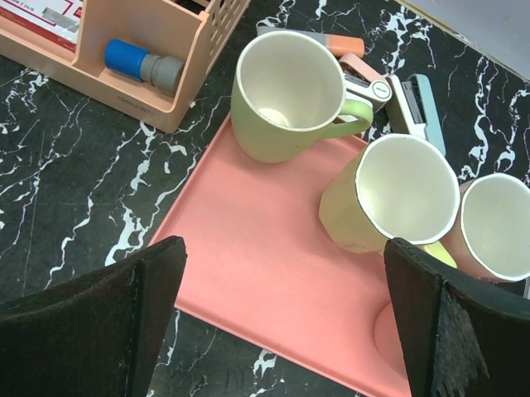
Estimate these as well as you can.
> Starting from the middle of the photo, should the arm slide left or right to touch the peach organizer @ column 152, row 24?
left
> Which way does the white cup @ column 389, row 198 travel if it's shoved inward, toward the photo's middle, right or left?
left
